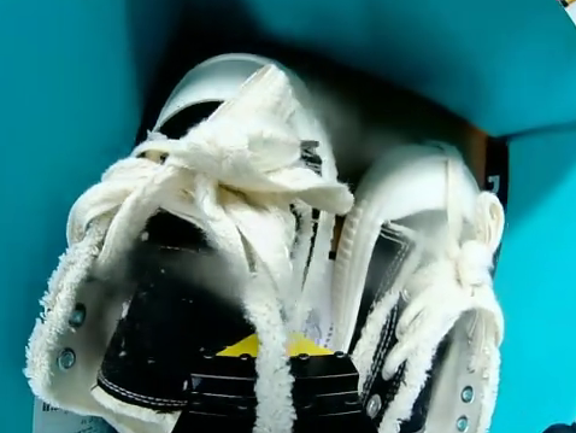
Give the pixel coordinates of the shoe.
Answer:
[193,256]

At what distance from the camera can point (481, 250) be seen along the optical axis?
0.308 ft

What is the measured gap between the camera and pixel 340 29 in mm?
125

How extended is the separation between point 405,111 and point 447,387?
19.0 centimetres

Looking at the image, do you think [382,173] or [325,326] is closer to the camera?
[382,173]

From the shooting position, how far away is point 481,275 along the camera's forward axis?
89 mm

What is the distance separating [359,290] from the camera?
0.413 feet

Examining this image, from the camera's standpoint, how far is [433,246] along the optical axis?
0.103 meters

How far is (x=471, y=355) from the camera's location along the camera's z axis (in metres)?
0.090

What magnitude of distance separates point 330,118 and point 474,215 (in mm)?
109

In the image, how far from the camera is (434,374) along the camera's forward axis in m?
0.117

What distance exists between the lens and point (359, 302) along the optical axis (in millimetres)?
123

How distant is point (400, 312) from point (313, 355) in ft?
0.140

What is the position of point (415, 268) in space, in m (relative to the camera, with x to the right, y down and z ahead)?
(0.057, 0.022, 0.101)

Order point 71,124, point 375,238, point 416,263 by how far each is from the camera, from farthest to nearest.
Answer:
point 375,238
point 416,263
point 71,124

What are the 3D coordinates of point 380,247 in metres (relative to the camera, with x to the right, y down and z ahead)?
(0.046, 0.015, 0.121)

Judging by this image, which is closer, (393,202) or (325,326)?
(393,202)

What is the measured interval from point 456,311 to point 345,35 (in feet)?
0.538
